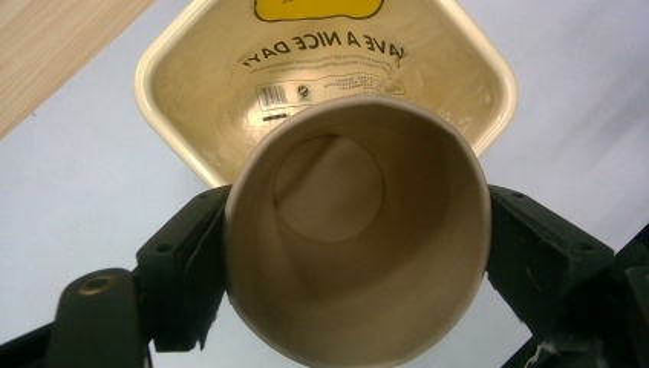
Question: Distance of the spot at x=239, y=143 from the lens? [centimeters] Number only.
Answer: 28.7

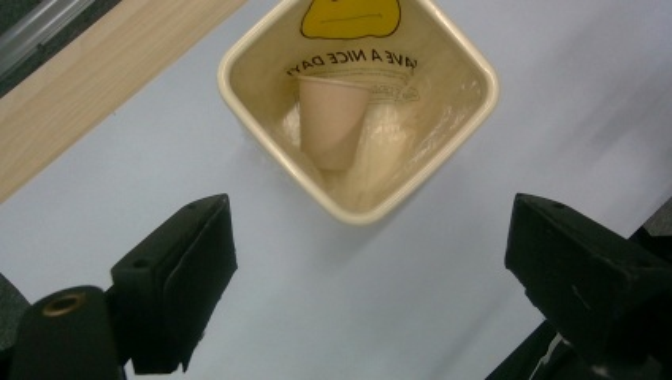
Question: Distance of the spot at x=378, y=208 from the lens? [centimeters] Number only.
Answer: 23.5

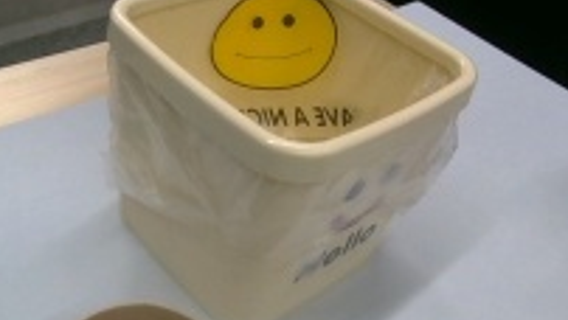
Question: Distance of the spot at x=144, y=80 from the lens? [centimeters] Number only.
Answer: 30.4

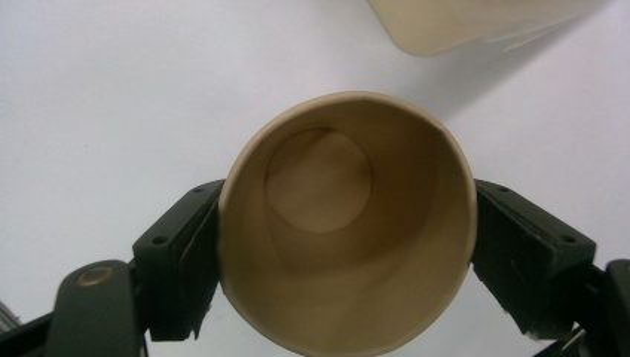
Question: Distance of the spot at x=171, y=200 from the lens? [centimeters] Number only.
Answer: 21.0

